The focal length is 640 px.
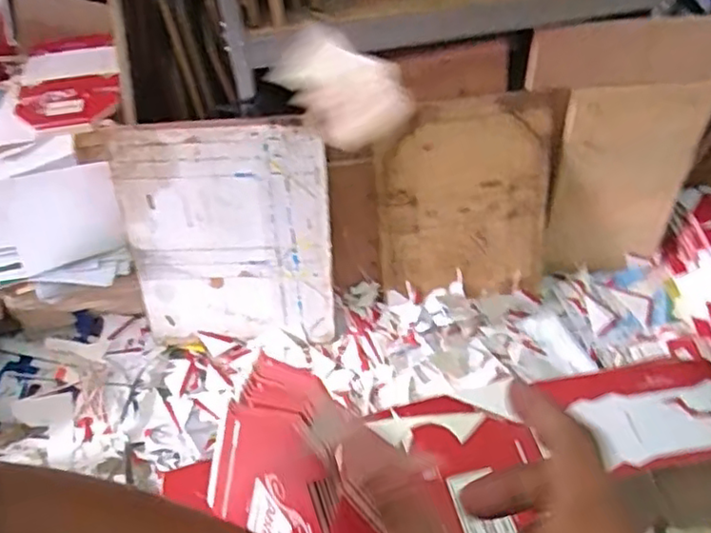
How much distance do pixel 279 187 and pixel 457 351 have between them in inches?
24.58

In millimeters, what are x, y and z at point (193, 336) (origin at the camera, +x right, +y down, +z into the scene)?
(-422, 182, 1648)

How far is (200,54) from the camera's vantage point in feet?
4.568

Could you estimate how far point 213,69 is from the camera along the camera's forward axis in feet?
4.676

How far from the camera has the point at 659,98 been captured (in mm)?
1447

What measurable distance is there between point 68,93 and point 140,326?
2.136 ft

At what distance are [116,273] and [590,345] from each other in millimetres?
1196

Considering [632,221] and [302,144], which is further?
[632,221]

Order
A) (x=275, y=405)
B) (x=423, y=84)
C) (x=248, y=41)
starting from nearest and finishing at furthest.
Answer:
(x=275, y=405) < (x=248, y=41) < (x=423, y=84)

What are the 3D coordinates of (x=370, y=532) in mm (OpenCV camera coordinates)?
(9, 161, 387)

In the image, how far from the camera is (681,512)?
697 mm

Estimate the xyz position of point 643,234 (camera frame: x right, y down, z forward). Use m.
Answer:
(0.762, -0.085, 1.728)

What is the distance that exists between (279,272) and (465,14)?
2.339 ft

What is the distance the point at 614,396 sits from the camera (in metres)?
1.322

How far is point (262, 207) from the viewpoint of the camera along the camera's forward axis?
4.833 feet

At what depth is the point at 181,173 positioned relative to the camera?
1.429 m

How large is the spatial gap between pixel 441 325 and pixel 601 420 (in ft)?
1.493

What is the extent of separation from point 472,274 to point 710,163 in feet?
2.292

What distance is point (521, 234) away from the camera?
5.250ft

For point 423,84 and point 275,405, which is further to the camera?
point 423,84

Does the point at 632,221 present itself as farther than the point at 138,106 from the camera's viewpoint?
Yes

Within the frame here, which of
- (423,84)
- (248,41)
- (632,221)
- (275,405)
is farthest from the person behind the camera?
(632,221)

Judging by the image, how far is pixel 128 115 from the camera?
145.7cm
